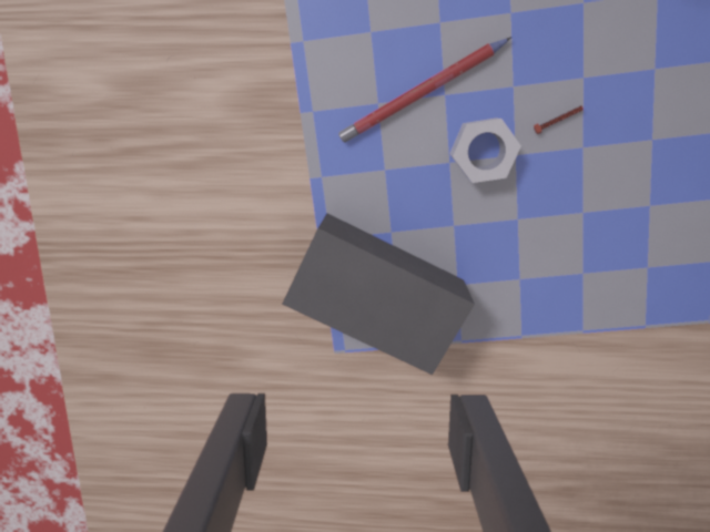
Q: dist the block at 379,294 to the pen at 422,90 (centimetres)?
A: 13.8 centimetres
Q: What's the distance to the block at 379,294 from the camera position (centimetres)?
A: 34.7 centimetres
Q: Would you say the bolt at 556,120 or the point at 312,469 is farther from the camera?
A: The point at 312,469
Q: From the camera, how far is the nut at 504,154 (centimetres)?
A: 35.1 centimetres
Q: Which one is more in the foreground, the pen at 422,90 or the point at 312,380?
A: The pen at 422,90
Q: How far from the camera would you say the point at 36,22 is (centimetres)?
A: 36.3 centimetres
